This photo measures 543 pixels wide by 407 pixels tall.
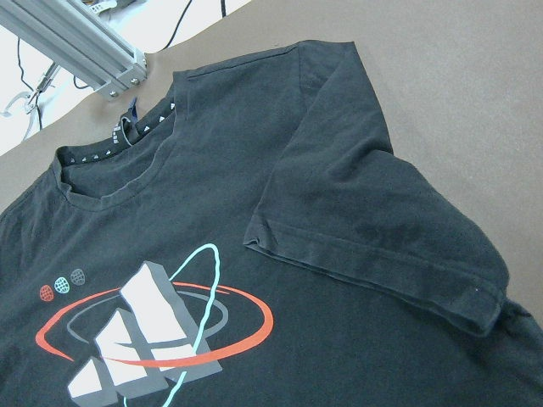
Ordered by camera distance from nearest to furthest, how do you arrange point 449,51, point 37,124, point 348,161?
point 348,161 < point 449,51 < point 37,124

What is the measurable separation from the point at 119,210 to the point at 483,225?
0.328 m

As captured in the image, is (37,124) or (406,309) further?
(37,124)

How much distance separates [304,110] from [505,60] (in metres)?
0.154

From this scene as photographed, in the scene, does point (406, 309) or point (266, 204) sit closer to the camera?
point (406, 309)

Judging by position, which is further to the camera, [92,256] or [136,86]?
[136,86]

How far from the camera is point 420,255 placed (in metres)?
0.239

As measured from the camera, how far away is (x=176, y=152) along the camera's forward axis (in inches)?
15.45

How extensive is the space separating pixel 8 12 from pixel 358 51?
32.1cm

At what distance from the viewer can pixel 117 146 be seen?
0.434 m

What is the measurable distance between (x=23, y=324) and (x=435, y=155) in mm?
427

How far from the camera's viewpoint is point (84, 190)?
44.0 cm

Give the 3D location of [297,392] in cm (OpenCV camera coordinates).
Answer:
(1.7, 12.9, 26.6)

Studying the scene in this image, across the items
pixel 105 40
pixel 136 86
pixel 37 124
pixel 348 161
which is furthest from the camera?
pixel 37 124

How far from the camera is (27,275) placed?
43.5cm

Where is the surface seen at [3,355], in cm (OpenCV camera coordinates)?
(-27.1, 15.5, 39.3)

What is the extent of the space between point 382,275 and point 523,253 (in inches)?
3.32

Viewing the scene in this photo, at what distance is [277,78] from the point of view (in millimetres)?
367

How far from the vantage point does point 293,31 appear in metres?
0.386

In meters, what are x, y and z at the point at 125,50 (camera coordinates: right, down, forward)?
(-0.164, -0.169, 0.437)

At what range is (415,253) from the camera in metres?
0.241

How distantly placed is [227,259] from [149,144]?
0.168m

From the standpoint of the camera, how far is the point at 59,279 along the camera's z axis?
0.402m
